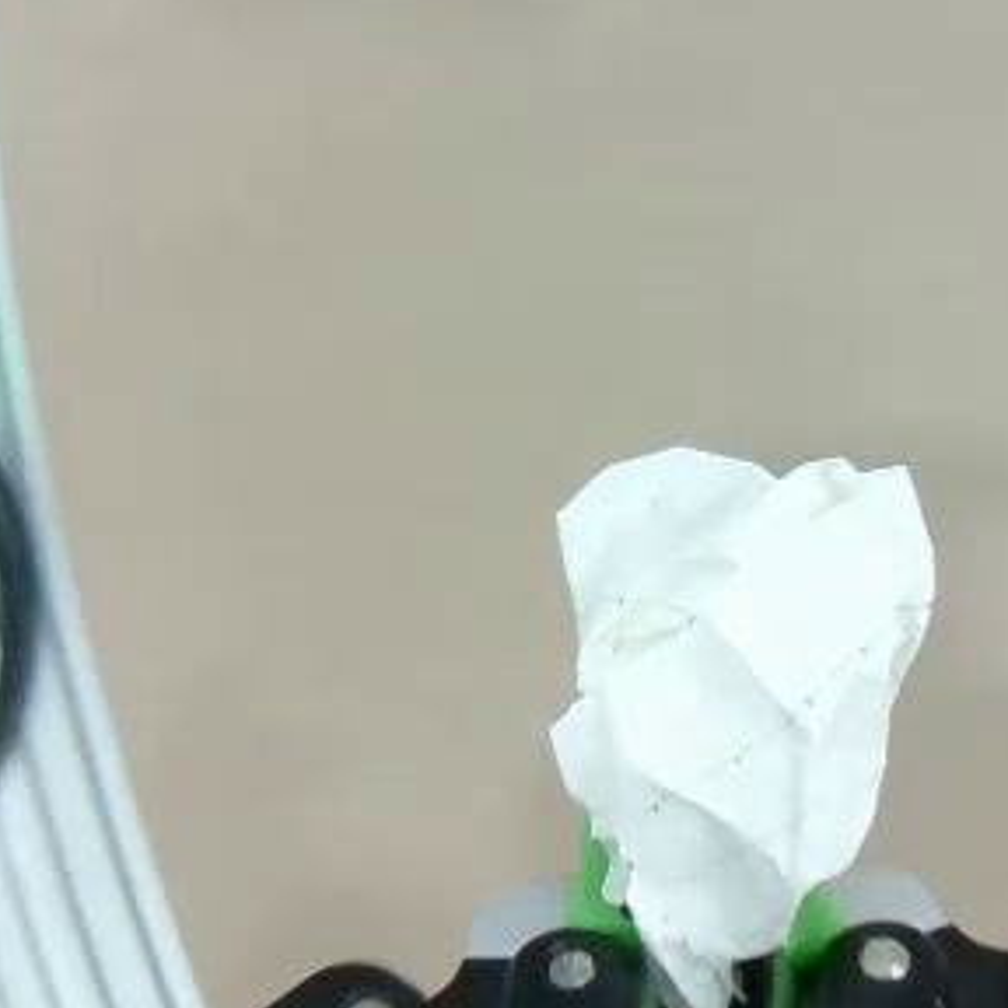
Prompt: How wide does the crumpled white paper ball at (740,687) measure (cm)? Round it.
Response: 3 cm

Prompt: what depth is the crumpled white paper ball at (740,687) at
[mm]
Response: 108 mm

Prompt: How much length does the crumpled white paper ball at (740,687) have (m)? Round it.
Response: 0.05 m

